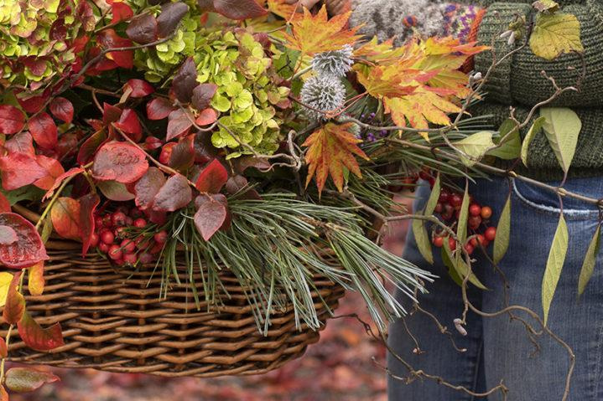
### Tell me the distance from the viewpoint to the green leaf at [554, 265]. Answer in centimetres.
117.3cm

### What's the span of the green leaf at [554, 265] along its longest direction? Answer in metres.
0.106m

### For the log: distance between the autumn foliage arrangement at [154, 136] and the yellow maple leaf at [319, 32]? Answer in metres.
0.190m

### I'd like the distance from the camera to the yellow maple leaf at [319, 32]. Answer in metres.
1.125m

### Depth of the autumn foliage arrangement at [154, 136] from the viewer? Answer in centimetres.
118.9cm

